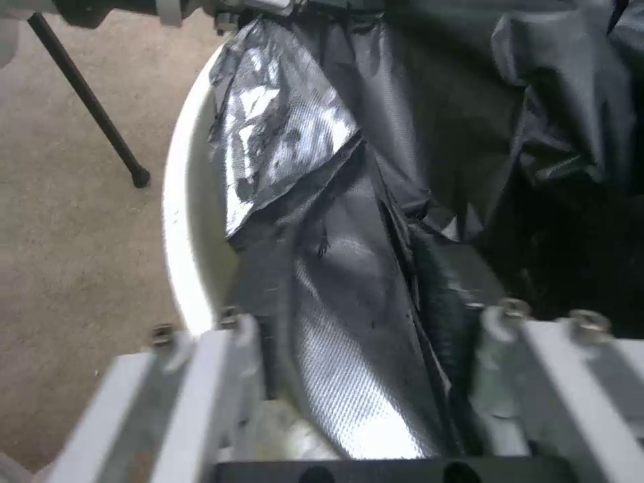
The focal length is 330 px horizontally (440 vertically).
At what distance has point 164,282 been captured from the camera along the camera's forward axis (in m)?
0.501
